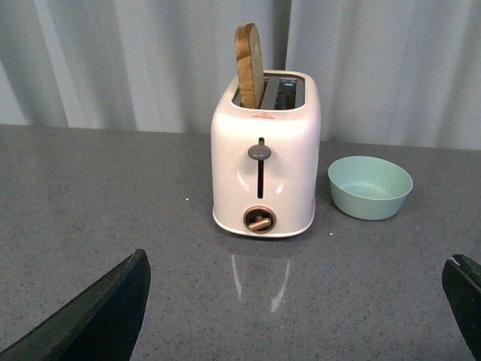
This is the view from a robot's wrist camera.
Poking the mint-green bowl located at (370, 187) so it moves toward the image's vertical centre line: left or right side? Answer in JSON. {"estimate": "right"}
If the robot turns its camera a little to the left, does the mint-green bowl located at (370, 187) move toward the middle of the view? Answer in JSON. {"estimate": "no"}
